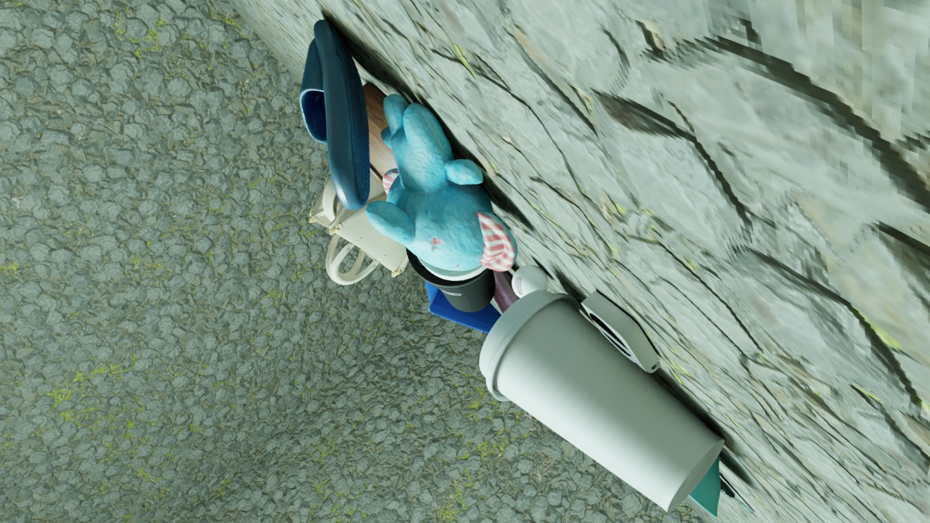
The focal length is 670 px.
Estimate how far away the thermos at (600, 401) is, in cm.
64.6
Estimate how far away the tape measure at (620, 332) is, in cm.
54.8
